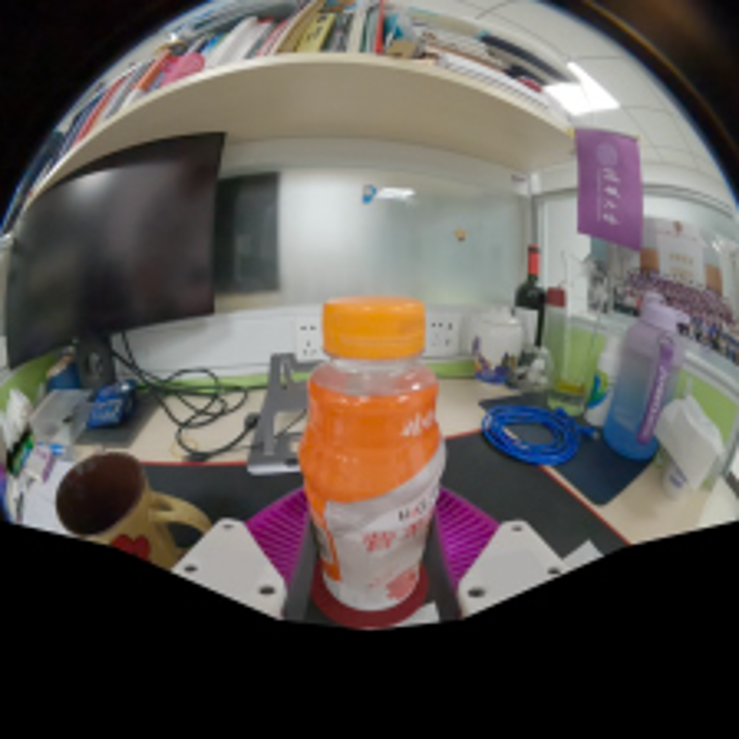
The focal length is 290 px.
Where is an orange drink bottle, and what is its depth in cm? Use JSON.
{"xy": [374, 453], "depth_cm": 8.8}
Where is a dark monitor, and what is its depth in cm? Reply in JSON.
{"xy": [163, 209], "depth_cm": 30.5}
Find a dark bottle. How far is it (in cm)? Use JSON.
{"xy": [529, 298], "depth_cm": 52.2}
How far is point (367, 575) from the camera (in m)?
0.102
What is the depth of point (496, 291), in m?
0.591
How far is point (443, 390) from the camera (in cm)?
52.1
